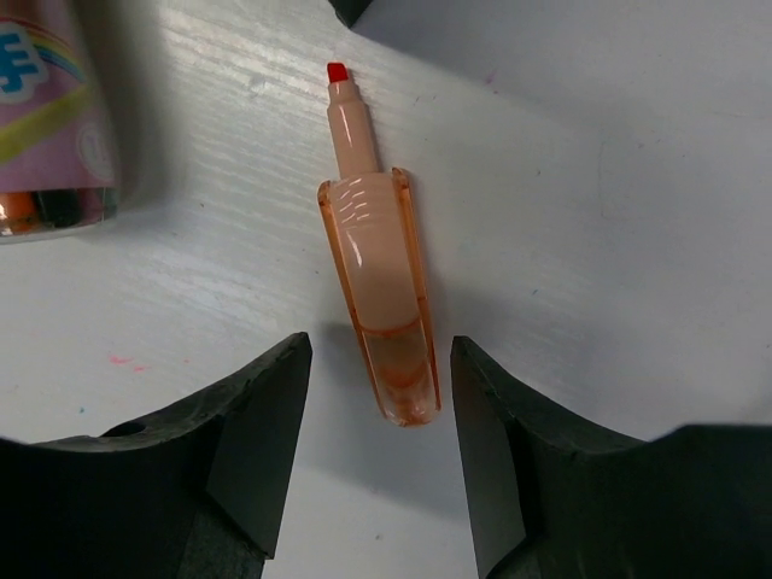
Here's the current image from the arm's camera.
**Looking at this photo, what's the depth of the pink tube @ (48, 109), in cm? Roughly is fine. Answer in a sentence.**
The camera is separated from the pink tube @ (48, 109) by 11 centimetres.

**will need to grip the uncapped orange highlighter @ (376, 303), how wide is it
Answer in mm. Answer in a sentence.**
The uncapped orange highlighter @ (376, 303) is approximately 26 millimetres in width.

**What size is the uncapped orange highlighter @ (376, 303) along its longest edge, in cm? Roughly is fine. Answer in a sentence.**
The real-world length of the uncapped orange highlighter @ (376, 303) comes to approximately 11 centimetres.

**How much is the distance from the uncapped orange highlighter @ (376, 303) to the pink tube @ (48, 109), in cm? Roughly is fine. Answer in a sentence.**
The estimated distance from the pink tube @ (48, 109) to the uncapped orange highlighter @ (376, 303) is 10 centimetres.

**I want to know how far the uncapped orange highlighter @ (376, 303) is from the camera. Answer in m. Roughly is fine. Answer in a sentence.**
The distance between the lens and the uncapped orange highlighter @ (376, 303) is 0.14 metres.

